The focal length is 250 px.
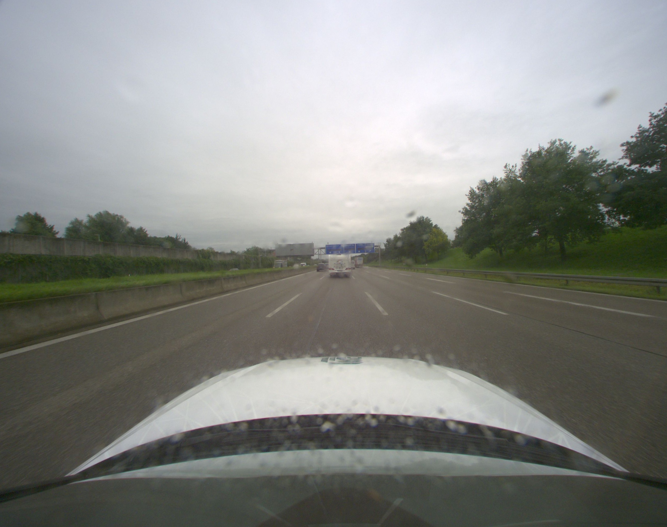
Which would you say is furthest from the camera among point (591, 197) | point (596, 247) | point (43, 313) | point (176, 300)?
point (596, 247)

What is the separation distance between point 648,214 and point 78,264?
2401 inches

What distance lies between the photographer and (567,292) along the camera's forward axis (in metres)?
12.3

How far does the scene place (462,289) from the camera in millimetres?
14346

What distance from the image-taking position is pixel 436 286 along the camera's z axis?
51.8 ft

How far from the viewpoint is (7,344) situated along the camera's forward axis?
482 cm

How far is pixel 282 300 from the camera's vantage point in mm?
10541

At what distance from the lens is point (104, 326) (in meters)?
6.26

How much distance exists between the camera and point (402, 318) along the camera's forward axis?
6.81 metres

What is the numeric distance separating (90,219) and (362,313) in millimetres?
95194

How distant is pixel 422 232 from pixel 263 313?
6513cm

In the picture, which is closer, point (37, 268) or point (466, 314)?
point (466, 314)

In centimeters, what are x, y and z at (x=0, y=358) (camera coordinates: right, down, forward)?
(-570, 161, 422)

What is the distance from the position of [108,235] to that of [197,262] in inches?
748

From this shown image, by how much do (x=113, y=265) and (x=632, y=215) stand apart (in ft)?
202

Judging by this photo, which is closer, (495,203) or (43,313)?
(43,313)

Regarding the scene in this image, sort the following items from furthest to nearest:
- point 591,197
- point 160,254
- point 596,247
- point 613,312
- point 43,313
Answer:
point 160,254, point 596,247, point 591,197, point 613,312, point 43,313

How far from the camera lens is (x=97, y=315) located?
664cm

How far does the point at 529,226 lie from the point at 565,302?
22.3 m

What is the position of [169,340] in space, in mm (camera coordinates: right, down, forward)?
(-3457, 1593, 5119)

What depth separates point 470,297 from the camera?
11022 millimetres

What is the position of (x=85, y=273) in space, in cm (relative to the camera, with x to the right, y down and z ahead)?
(-3481, 150, 3436)

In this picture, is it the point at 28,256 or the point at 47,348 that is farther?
the point at 28,256
